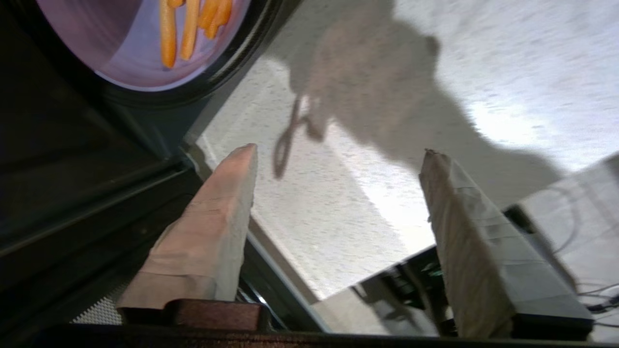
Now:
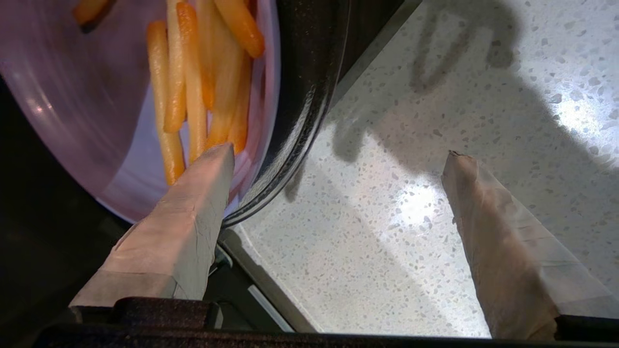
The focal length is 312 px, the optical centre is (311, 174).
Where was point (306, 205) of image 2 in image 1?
[264, 112]
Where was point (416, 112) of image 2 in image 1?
[347, 26]
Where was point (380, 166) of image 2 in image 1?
[323, 71]
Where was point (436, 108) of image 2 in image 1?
[361, 22]
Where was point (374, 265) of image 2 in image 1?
[316, 159]
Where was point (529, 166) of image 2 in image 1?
[419, 62]
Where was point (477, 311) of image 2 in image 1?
[391, 187]
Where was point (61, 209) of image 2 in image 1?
[49, 95]
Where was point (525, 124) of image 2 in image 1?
[415, 31]
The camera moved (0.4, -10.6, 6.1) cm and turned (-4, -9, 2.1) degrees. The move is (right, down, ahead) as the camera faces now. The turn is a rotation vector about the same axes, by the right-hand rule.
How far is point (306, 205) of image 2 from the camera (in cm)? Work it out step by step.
Same point in image 1: (264, 112)
Lens distortion: small
With the camera's turn undone = (264, 112) rotated by (4, 9, -2.1) degrees = (310, 91)
Disparity in y = 91 − 205 = -114 px
Pixels from centre = 91 − 174 = -83 px
Depth = (focal length × move down − pixels from centre × move ahead) / disparity = (312 × (-10.6) − (-83) × 6.1) / (-114) = (-3307.2 − (-506.3)) / (-114) = -2800.9 / (-114) = 24.6 cm
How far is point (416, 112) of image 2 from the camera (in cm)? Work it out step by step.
Same point in image 1: (347, 26)
Lens distortion: small
With the camera's turn undone = (347, 26) rotated by (4, 9, -2.1) degrees = (394, -9)
Disparity in y = -9 − 112 = -121 px
Pixels from centre = -9 − 174 = -183 px
Depth = (focal length × move down − pixels from centre × move ahead) / disparity = (312 × (-10.6) − (-183) × 6.1) / (-121) = (-3307.2 − (-1116.3)) / (-121) = -2190.9 / (-121) = 18.1 cm
